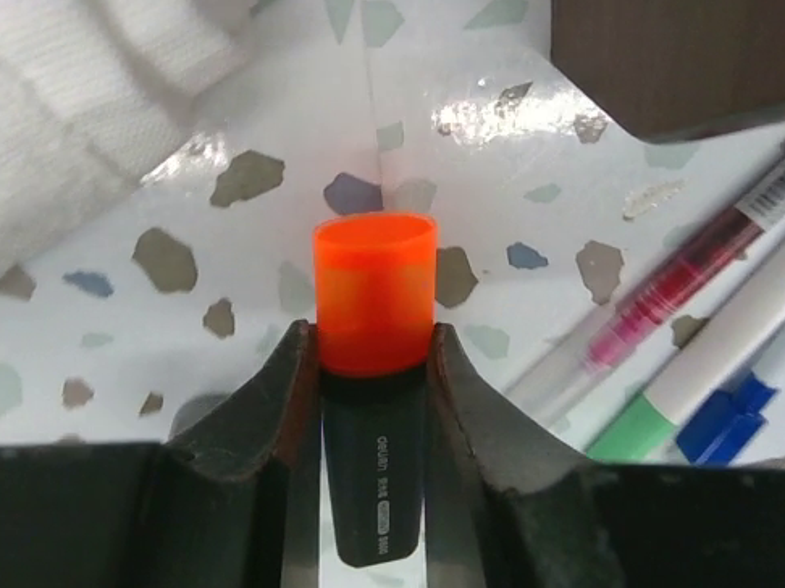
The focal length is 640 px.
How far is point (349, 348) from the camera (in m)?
0.126
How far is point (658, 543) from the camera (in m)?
0.032
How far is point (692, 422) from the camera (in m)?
0.197
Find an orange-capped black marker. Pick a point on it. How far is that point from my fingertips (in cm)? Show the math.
Where the fingertips would meet: at (373, 338), depth ≈ 14.9 cm
Orange-capped black marker: at (372, 259), depth ≈ 11.8 cm
Ahead = object depth − fingertip depth = 11.8 − 14.9 = -3.1 cm
Right of the fingertips ≈ 0.0 cm
Down from the fingertips ≈ -1.8 cm
Straight-line distance = √(ahead² + right² + down²) = √((-3.1)² + 0.0² + (-1.8)²) = 3.6 cm
